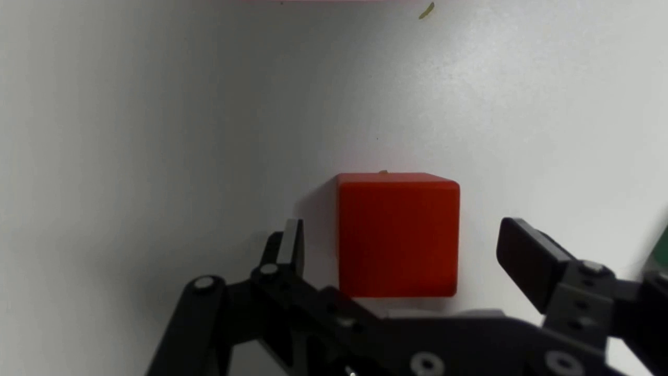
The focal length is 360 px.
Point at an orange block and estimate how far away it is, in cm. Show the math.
Pixel: (400, 235)
Endpoints: (336, 234), (458, 234)
Size in the image = 458 - 336 = 122 px
True size ~ 5.0 cm
Depth = focal length * true size / size in the image = 360 * 5.0 / 122 = 14.8 cm
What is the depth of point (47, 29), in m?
0.190
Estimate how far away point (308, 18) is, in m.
0.189
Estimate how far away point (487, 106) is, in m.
0.194
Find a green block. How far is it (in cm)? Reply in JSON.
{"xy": [663, 253], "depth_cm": 19.8}
